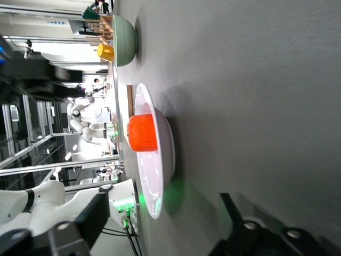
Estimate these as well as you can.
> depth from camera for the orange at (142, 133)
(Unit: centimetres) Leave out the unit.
31.2
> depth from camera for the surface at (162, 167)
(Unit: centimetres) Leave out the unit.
24.2
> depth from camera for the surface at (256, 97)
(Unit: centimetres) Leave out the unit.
13.1
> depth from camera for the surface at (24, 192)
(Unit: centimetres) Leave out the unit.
75.1
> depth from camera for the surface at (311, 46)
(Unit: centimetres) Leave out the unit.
9.4
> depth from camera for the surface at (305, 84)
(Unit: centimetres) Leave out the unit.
9.8
